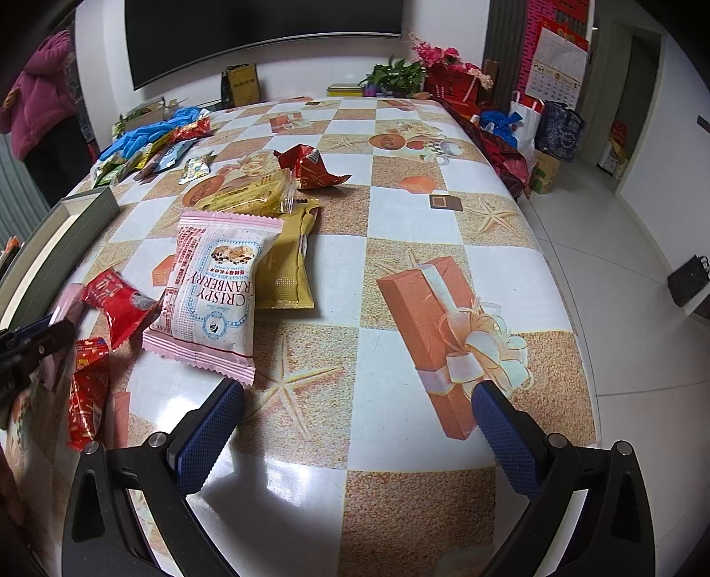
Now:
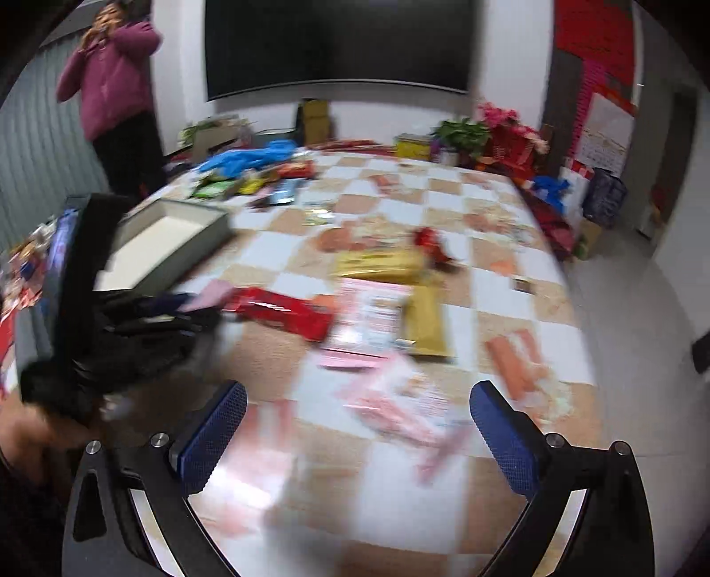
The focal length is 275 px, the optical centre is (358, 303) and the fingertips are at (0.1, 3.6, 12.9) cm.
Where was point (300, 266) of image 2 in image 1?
[162, 228]
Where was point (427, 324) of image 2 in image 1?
[286, 265]
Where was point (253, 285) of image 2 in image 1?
[115, 262]
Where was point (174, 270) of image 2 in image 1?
[59, 266]
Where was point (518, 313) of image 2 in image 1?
[435, 236]
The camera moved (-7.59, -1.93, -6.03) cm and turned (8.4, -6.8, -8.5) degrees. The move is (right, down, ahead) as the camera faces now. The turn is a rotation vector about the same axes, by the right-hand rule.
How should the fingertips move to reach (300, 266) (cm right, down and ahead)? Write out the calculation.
Match in image 1: (162, 228)
Lens distortion: too large to triangulate
Depth ≈ 26.8 cm
Right of the camera ≈ -5.8 cm
Down from the camera ≈ -3.7 cm
Offset = (right, down, depth) - fingertips = (-5.8, -3.7, 26.8) - (0.1, 3.6, 12.9) = (-5.9, -7.3, 13.9) cm
Between the fingers? no
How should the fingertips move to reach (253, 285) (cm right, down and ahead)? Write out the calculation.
Match in image 1: (115, 262)
Lens distortion: too large to triangulate
Depth ≈ 24.8 cm
Right of the camera ≈ -10.0 cm
Down from the camera ≈ -1.7 cm
Offset = (right, down, depth) - fingertips = (-10.0, -1.7, 24.8) - (0.1, 3.6, 12.9) = (-10.1, -5.3, 11.9) cm
Between the fingers? no
